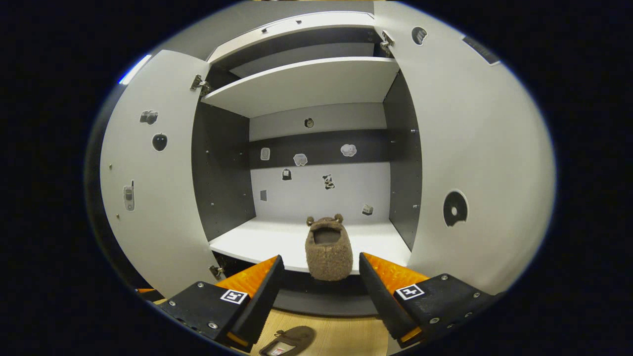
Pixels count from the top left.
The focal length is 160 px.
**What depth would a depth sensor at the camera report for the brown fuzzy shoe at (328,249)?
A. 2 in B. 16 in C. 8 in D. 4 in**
C

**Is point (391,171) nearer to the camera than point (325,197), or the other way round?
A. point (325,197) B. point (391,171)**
B

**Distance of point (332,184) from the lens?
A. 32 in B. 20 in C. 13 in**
B

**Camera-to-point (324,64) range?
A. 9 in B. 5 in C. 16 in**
A

